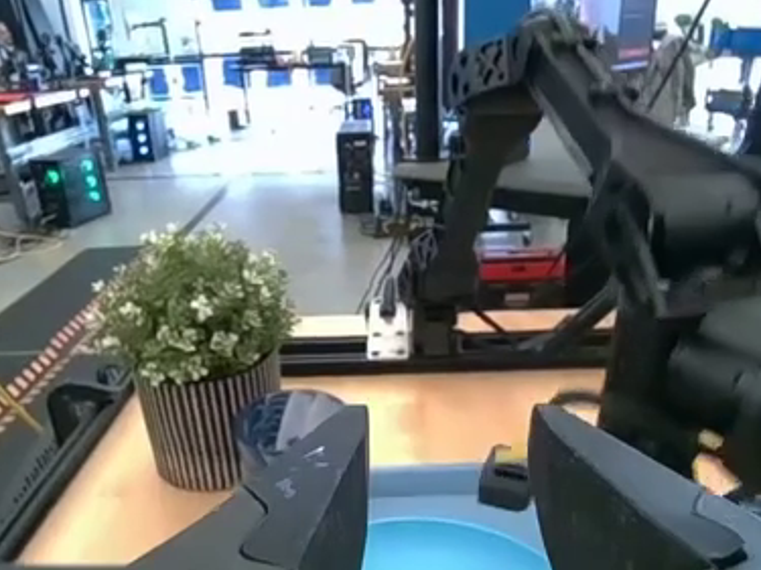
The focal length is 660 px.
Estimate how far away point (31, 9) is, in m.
4.47
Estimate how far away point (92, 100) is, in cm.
458.4
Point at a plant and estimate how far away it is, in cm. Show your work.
Location: (189, 317)
Opposite edges: (90, 323), (287, 284)
Size in the image = sqrt((287 - 90)**2 + (323 - 284)**2) = 201 px
True size ~ 16.8 cm
Depth = focal length * true size / size in the image = 660 * 16.8 / 201 = 55.2 cm
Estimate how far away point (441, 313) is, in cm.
77.6
